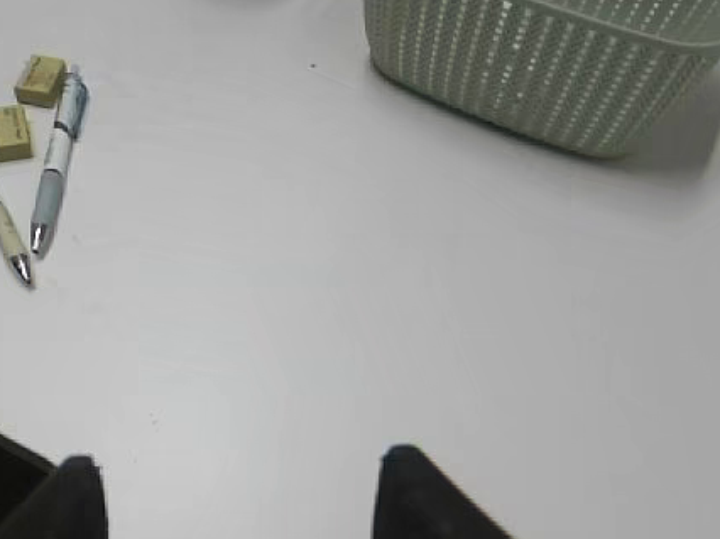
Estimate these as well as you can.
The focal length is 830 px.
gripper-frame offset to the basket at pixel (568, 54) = 7in to the right / 1in up / 14in forward
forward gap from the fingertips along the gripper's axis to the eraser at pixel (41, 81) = 16in
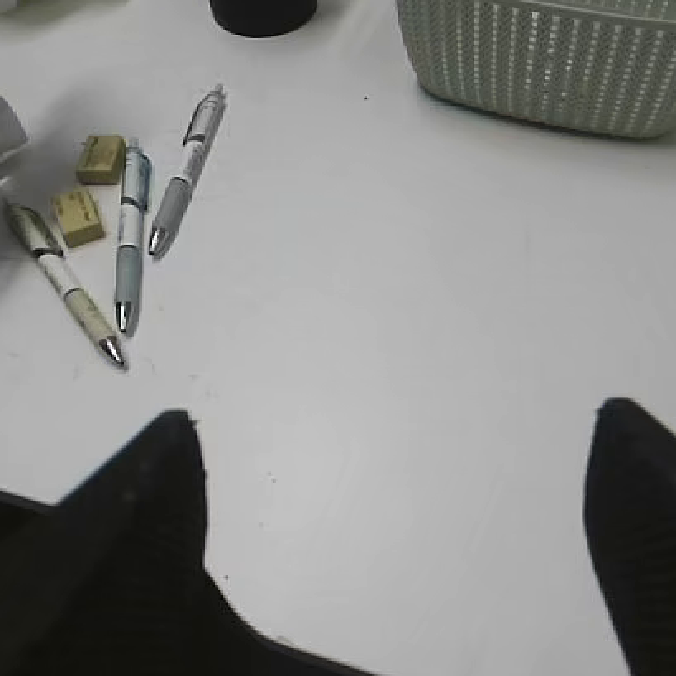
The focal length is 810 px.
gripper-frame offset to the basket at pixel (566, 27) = 4in to the right / 1in up / 14in forward
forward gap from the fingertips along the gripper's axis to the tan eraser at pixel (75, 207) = 13in
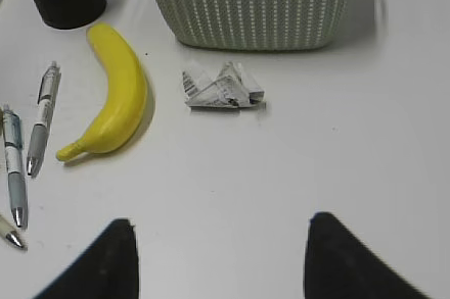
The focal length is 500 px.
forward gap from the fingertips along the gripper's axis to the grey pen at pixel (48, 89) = 15in
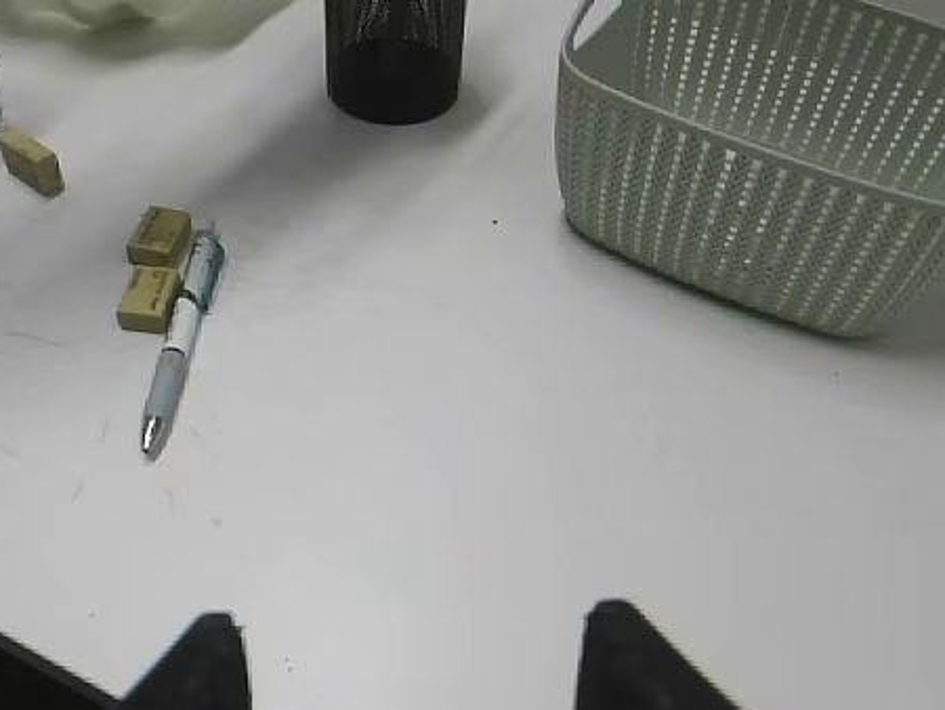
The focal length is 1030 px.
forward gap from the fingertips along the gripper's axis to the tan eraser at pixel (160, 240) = 15in
